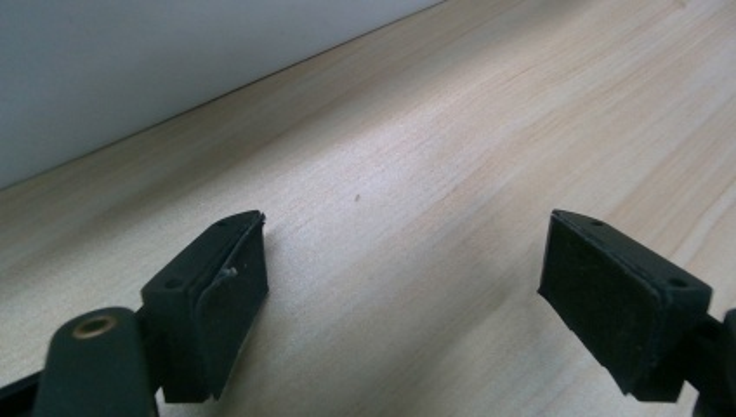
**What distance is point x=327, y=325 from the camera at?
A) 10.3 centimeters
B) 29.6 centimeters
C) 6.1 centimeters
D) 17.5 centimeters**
A

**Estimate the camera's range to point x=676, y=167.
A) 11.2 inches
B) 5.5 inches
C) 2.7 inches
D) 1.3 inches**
B

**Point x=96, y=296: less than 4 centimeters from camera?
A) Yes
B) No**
B

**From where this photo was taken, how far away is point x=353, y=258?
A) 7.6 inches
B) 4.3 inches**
B

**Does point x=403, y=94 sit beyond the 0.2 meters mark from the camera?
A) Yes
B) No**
B

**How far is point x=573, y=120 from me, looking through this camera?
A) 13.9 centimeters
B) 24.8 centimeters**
A

